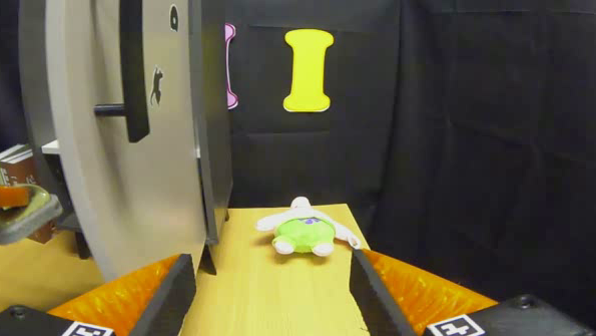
1. how far is it the spot at <531, 36> to the spot at <80, 34>
A) 1.42 meters
B) 0.93 meters
C) 2.14 meters
D) 0.62 meters
B
2. how far is it the spot at <441, 77> to the spot at <301, 95>
A) 0.49 meters
B) 0.97 meters
A
3. how far is it the spot at <498, 3> to the spot at <325, 270>
A) 1.98 meters
B) 0.93 meters
C) 0.43 meters
B
4. How far into the scene is the spot at <531, 36>, counting from the camera?
A) 0.14 meters
B) 0.29 meters
C) 0.62 meters
D) 0.06 meters
C
